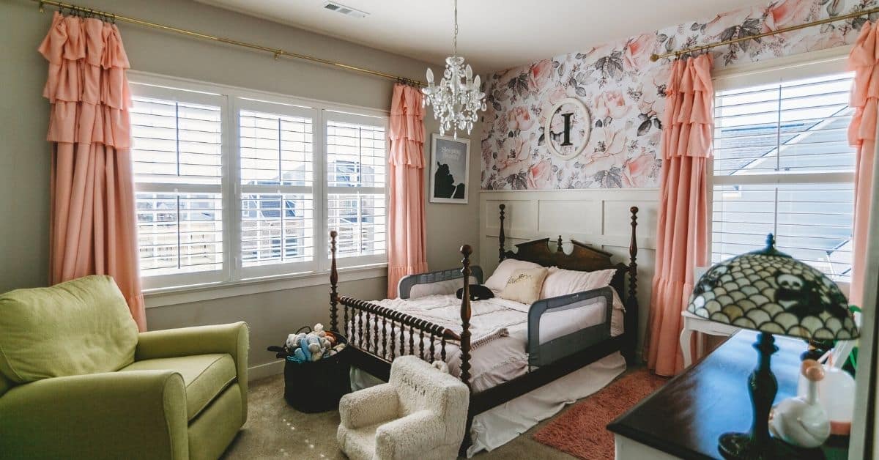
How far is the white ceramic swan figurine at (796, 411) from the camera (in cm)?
107.1
